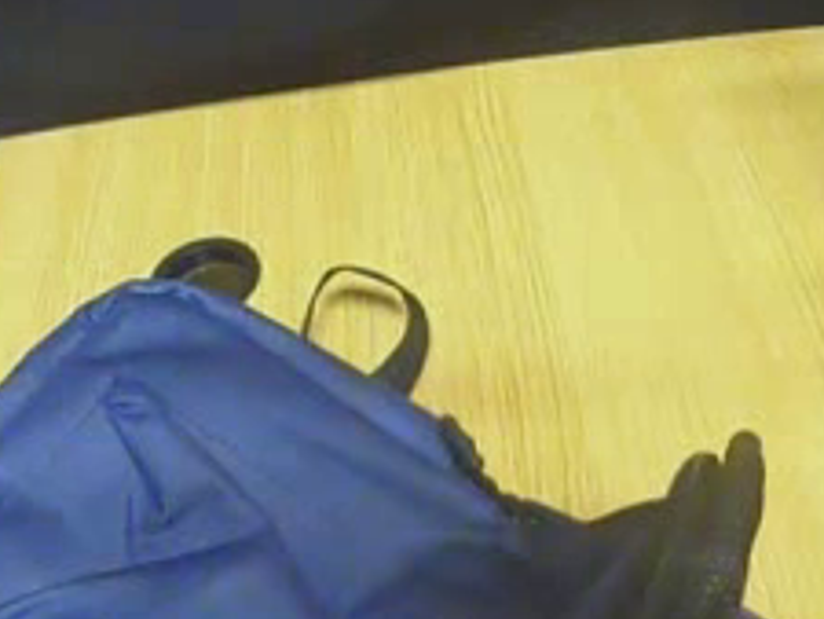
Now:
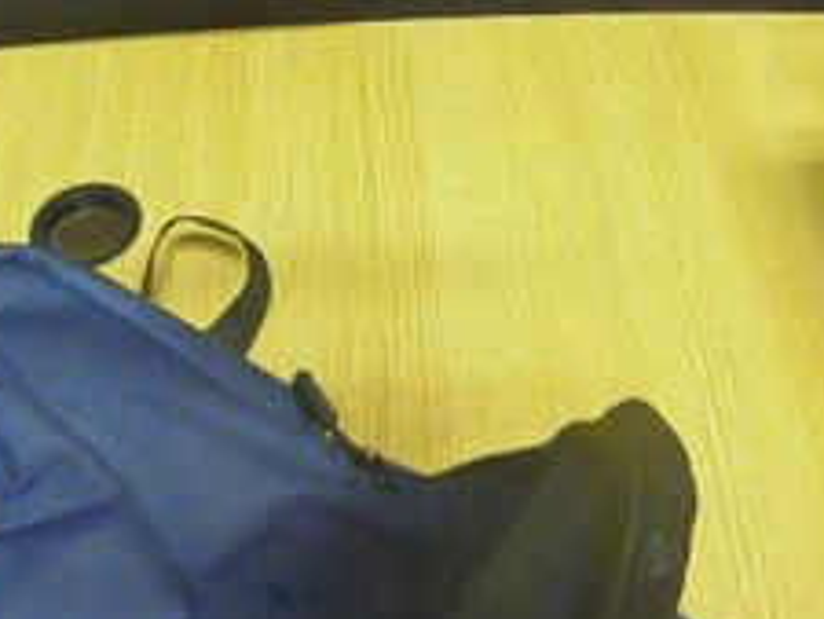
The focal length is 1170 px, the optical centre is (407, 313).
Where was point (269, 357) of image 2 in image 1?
[426, 401]
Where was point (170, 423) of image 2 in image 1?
[318, 460]
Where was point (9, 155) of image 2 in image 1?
[122, 224]
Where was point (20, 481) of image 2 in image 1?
[165, 513]
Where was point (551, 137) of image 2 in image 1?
[656, 157]
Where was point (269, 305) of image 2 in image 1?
[428, 354]
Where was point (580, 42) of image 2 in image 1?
[672, 66]
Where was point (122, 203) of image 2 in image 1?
[242, 255]
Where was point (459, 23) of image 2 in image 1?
[552, 59]
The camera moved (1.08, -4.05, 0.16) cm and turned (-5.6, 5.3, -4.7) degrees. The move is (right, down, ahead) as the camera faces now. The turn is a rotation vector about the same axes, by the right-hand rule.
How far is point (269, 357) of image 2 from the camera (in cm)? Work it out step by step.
In image 1: (426, 401)
Lens distortion: too large to triangulate
Depth by eye ≈ 53.3 cm
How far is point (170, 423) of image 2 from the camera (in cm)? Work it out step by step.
In image 1: (318, 460)
Lens distortion: too large to triangulate
Depth by eye ≈ 38.9 cm
